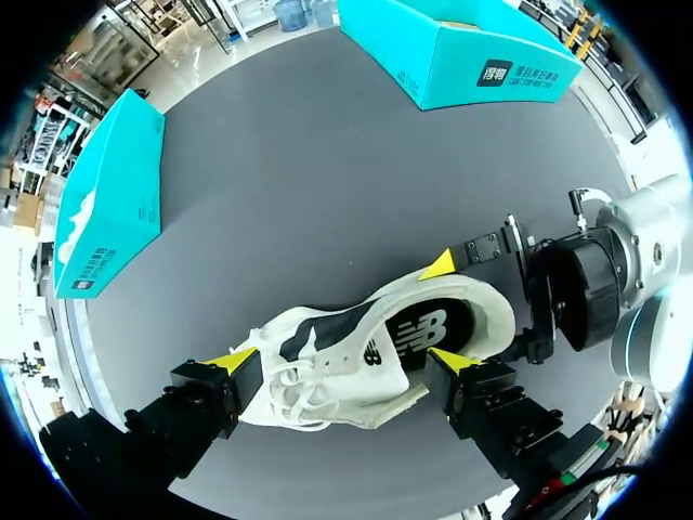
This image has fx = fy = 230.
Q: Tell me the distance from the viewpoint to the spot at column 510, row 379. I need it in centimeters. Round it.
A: around 6 centimeters
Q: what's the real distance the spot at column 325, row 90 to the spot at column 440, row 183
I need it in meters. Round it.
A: around 0.21 meters
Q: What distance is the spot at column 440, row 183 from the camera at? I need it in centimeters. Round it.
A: around 24 centimeters
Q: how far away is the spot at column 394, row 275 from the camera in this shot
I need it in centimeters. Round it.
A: around 23 centimeters
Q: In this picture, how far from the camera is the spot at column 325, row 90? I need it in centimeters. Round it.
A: around 26 centimeters
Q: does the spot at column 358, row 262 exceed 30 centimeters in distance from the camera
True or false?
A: false
